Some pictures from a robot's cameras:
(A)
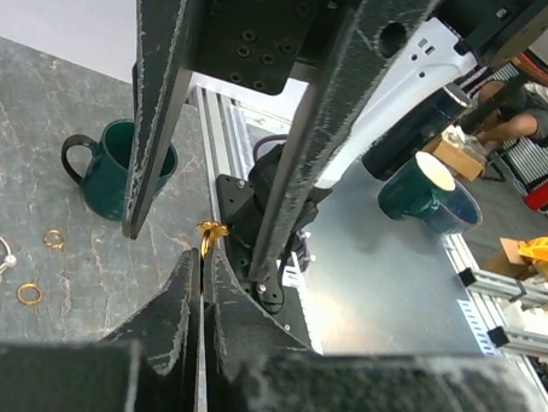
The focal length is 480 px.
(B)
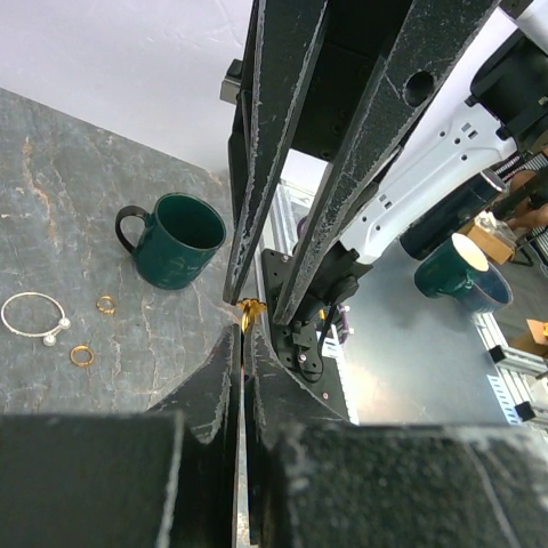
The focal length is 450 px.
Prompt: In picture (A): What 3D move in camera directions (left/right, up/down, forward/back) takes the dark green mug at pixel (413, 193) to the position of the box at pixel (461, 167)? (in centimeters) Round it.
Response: right 130, up 18, forward 226

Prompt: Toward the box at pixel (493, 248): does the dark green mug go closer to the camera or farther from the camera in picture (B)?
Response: farther

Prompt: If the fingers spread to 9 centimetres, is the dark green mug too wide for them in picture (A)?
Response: Yes.

